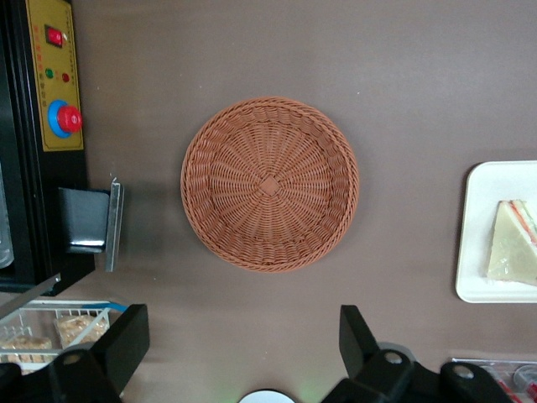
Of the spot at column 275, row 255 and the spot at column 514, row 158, the spot at column 275, row 255 is higher.
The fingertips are 435 mm off the tabletop.
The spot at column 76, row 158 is 33 mm above the tabletop.
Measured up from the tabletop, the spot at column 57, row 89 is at 72 mm.
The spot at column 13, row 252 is 149 mm above the tabletop.
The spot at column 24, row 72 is 133 mm above the tabletop.
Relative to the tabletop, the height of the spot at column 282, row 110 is 47 mm.
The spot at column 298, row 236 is 19 mm above the tabletop.
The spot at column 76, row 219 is 72 mm above the tabletop.
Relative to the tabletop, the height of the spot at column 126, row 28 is 0 mm.
